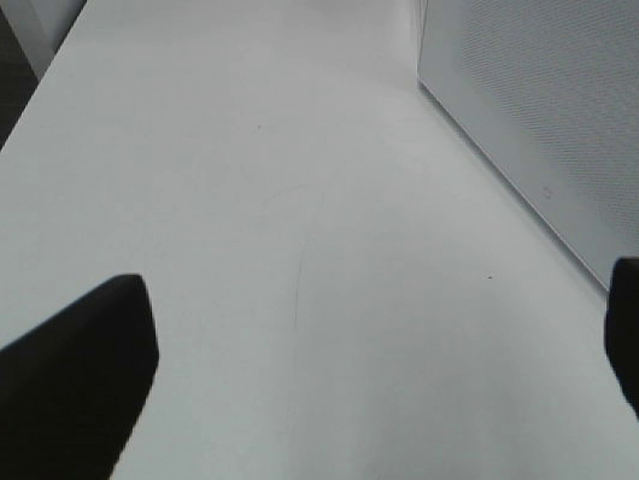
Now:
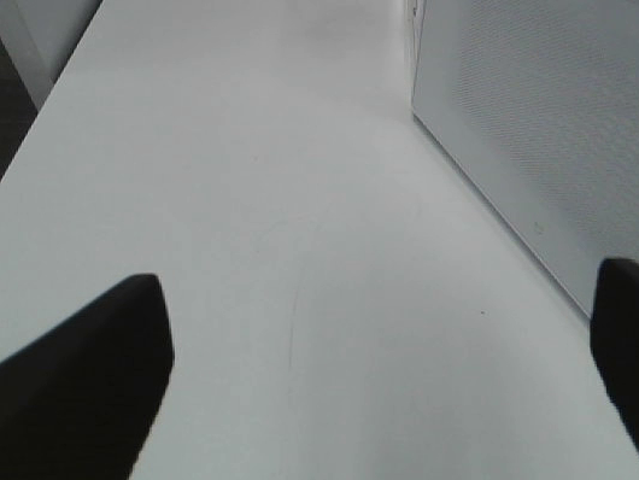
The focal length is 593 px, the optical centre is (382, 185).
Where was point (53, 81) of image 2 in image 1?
[54, 51]
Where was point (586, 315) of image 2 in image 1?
[597, 280]
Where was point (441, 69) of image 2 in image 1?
[448, 33]
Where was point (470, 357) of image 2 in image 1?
[478, 323]
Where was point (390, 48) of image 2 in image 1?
[395, 18]
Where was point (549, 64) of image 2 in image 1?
[559, 20]
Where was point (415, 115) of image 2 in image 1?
[421, 83]
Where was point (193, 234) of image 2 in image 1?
[196, 202]
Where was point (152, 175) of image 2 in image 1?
[154, 144]
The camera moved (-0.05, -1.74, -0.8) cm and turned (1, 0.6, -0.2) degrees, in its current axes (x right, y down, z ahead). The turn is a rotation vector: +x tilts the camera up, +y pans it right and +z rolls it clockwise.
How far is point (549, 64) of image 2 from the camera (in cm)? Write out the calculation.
Match in image 1: (559, 20)
Lens distortion: small
Without the rotation = (559, 20) rotated by (-1, -0.6, 0.2) degrees = (552, 32)
Disparity in y = 32 - 64 = -32 px
Pixels from centre = 32 - 185 = -153 px
Depth = (focal length * move down - pixels from centre * move ahead) / disparity = (593 * (-1.74) - (-153) * (-0.8)) / (-32) = (-1031.82 - 122.4) / (-32) = -1154.22 / (-32) = 36.1 cm
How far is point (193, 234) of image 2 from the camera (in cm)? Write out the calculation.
Match in image 1: (196, 202)
Lens distortion: small
Without the rotation = (196, 202) rotated by (-1, -0.6, 0.2) degrees = (189, 212)
Disparity in y = 212 - 234 = -22 px
Pixels from centre = 212 - 185 = 27 px
Depth = (focal length * move down - pixels from centre * move ahead) / disparity = (593 * (-1.74) - 27 * (-0.8)) / (-22) = (-1031.82 - (-21.6)) / (-22) = -1010.22 / (-22) = 45.9 cm
